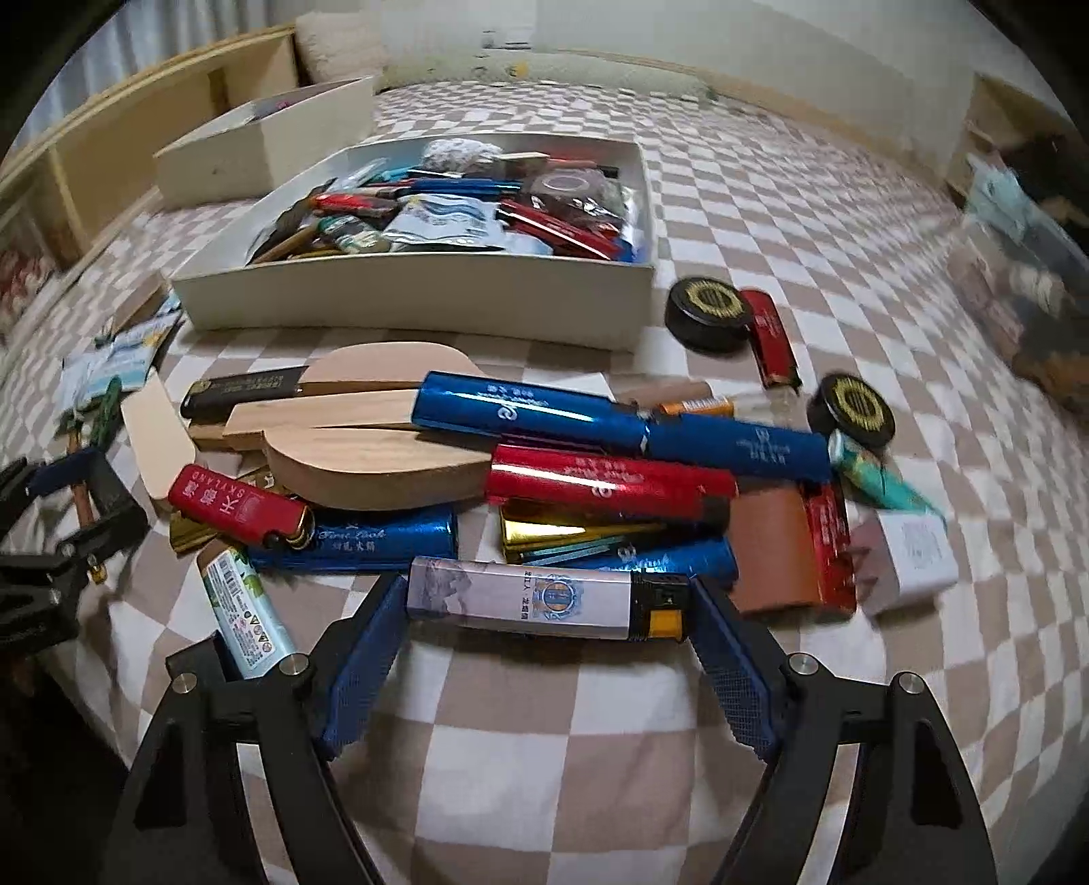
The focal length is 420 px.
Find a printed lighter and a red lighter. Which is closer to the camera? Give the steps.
Printed lighter: pixel (459, 404), depth ≈ 14.0 cm
Red lighter: pixel (258, 517), depth ≈ 11.8 cm
Comparison: 11.8 < 14.0
Closer to the camera: red lighter
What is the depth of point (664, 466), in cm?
13.4
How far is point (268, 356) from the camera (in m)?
0.195
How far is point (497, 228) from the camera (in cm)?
21.0
